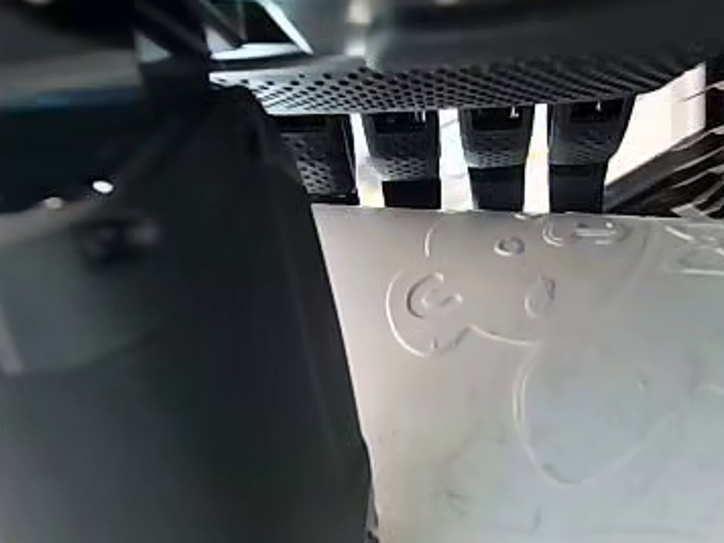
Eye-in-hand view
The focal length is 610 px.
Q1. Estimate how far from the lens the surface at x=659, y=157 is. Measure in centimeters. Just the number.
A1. 60.2

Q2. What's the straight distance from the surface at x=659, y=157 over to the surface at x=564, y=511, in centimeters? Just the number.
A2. 61.7

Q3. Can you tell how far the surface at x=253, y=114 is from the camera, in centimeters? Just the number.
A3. 5.7

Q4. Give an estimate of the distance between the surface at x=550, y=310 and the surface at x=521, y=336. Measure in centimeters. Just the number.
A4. 0.6

